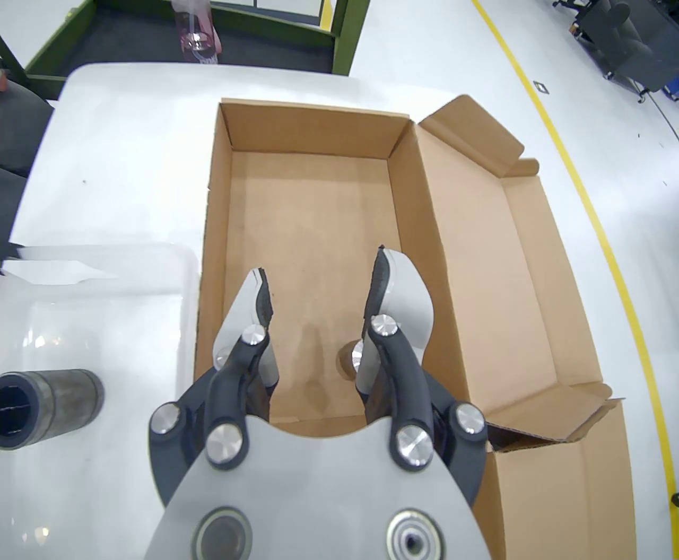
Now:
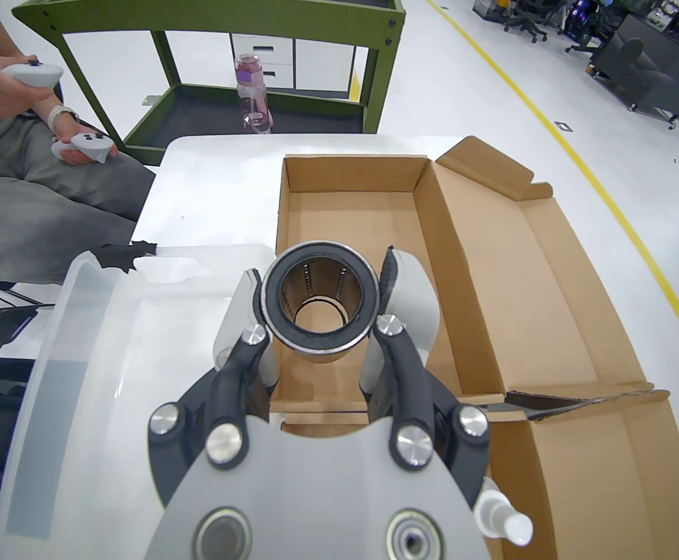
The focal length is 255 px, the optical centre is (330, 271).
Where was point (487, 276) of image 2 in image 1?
[466, 276]
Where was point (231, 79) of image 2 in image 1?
out of view
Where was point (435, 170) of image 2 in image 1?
[417, 135]
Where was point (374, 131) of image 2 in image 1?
[346, 72]
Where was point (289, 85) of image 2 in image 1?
[249, 3]
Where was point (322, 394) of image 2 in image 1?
[271, 412]
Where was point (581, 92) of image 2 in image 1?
[563, 52]
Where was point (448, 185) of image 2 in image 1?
[430, 155]
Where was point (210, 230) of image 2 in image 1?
[124, 200]
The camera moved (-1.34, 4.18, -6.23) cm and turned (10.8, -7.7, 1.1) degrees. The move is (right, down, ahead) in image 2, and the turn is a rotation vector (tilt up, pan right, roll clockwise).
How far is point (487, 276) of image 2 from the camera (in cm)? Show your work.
Match in image 1: (466, 276)
Lens distortion: small
Without the rotation = (466, 276) rotated by (-10.8, 7.7, -1.1) degrees = (518, 324)
Shift in y = 324 - 276 = 48 px
Pixels from centre = 324 - 271 = 53 px
Depth = (focal length * move down - pixels from centre * move ahead) / shift = (255 * 4.18 - 53 * (-6.23)) / 48 = (1065.9 - (-330.19)) / 48 = 1396.09 / 48 = 29.1 cm
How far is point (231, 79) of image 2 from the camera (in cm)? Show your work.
Match in image 1: out of view, so can't triangulate
Depth by eye ≈ 180.5 cm
